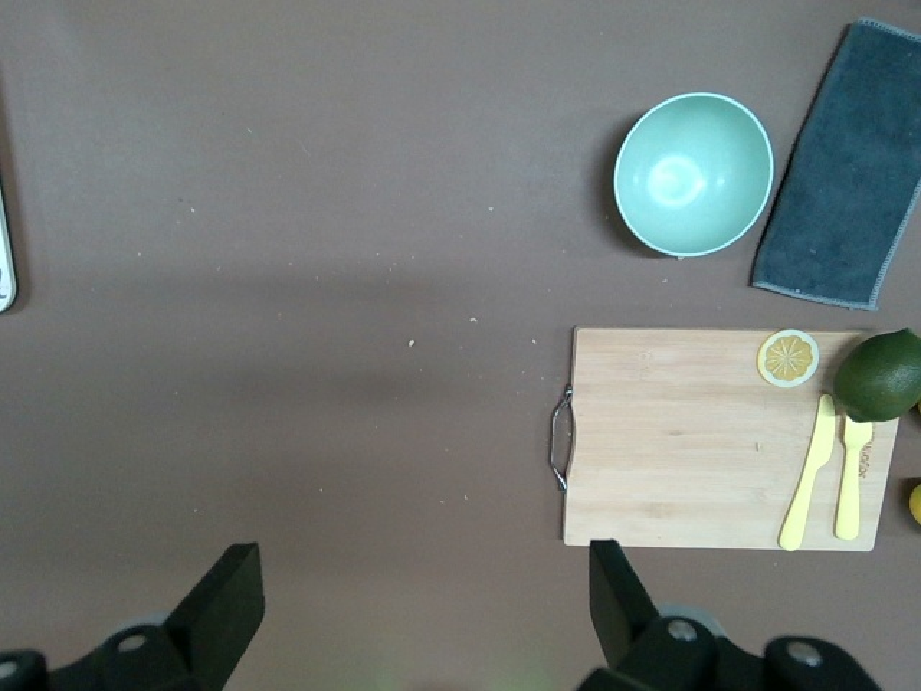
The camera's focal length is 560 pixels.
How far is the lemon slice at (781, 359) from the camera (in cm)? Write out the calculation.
Actual size: about 5.9 cm
Opposite edges: (757, 359), (818, 359)
Size in pixels = 818 - 757 = 61 px
Depth = focal length * actual size / size in pixels = 560 * 5.9 / 61 = 54.2 cm
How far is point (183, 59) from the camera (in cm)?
50.9
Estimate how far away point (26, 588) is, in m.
0.642
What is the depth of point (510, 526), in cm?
60.6
